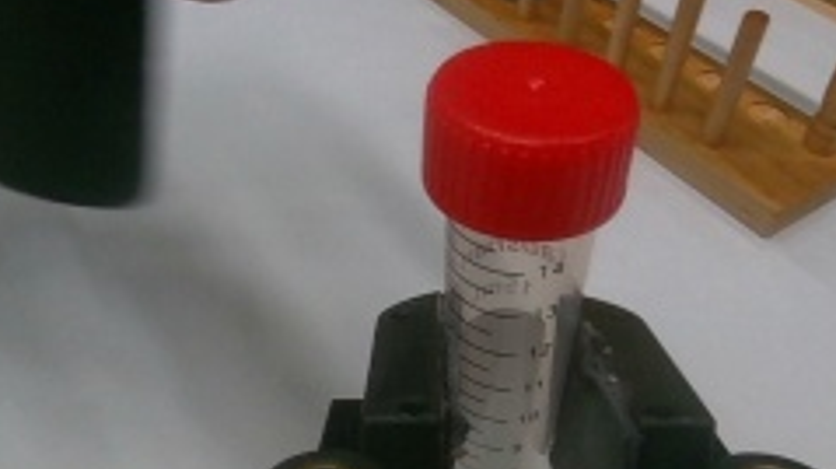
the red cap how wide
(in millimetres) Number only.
17
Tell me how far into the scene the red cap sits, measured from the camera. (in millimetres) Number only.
61
